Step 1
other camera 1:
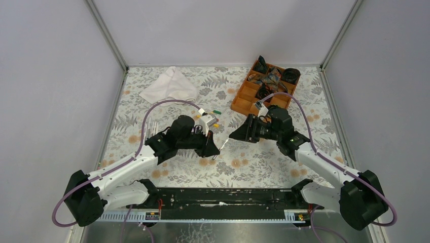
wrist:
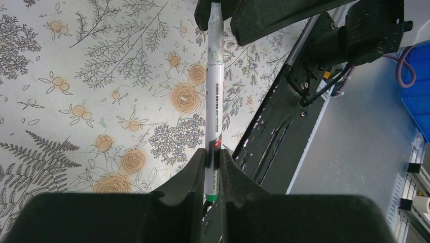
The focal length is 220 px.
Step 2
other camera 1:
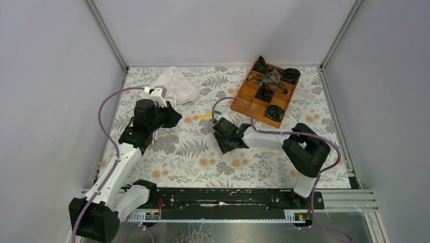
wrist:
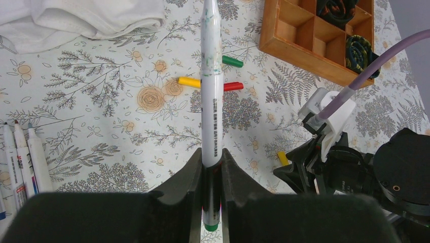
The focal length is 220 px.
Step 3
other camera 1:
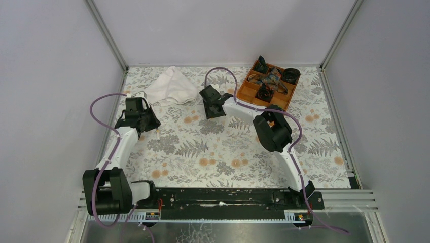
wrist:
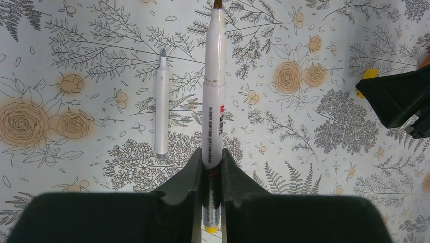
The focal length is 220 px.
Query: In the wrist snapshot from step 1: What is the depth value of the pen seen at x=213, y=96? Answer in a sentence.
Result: That's 12.6 cm.
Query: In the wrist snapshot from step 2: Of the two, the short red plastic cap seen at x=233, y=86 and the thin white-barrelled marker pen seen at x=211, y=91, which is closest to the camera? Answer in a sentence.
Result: The thin white-barrelled marker pen sits closer.
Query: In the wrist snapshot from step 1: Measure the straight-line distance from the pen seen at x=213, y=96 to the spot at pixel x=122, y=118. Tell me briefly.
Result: Best guess: 17.6 cm.
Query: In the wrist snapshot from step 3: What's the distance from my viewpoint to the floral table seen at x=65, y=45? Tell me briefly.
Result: Maybe 19.5 cm.
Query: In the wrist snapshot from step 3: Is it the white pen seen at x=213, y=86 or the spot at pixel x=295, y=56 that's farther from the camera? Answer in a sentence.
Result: The spot at pixel x=295, y=56 is the more distant one.
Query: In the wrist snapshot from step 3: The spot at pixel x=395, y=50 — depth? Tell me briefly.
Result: Somewhere near 31.1 cm.
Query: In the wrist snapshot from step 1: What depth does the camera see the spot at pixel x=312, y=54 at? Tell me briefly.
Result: 41.5 cm or so.
